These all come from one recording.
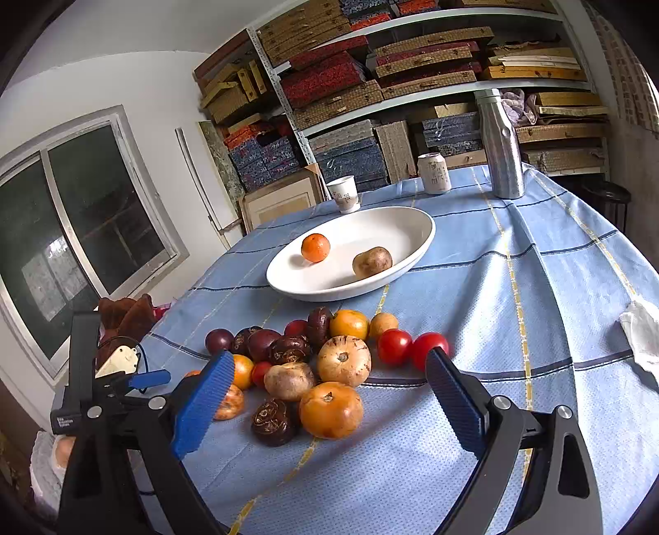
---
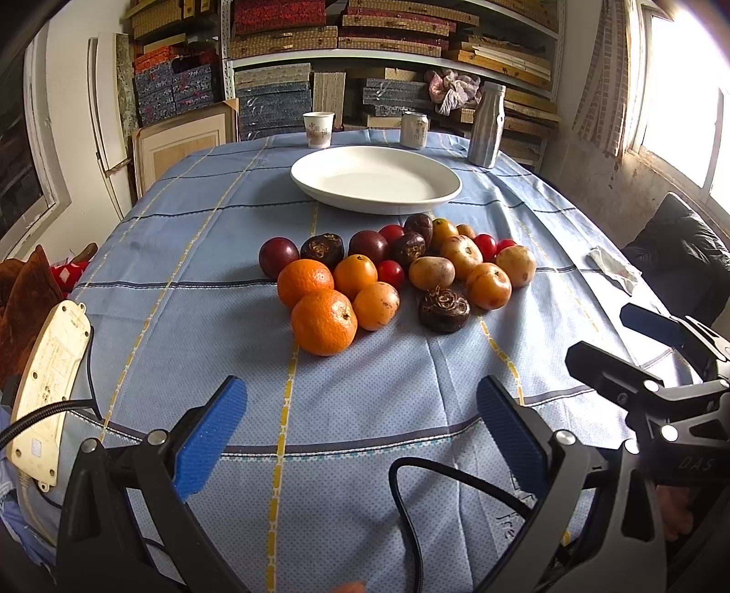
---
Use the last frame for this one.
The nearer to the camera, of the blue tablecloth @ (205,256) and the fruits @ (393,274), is the fruits.
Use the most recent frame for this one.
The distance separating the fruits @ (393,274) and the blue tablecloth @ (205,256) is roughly 21.3 cm.
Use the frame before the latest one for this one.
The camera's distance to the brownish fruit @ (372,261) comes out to 27.3 cm.
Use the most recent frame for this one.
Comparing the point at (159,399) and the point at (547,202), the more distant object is the point at (547,202).
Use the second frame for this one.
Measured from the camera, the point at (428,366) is 19.1 cm away.
